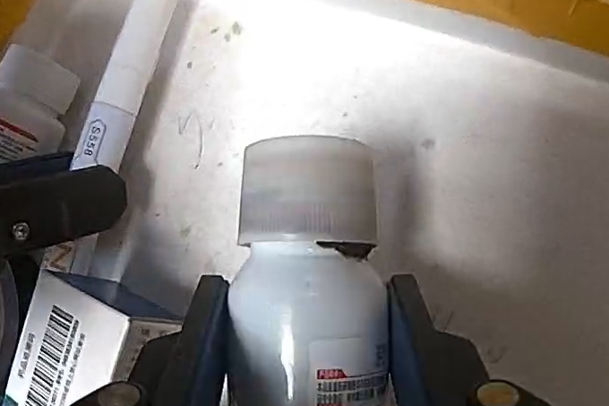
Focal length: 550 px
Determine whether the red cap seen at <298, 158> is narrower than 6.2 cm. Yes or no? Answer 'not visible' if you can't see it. not visible
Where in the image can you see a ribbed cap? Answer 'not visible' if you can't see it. <308, 194>
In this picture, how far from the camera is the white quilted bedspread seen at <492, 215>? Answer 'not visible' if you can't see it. not visible
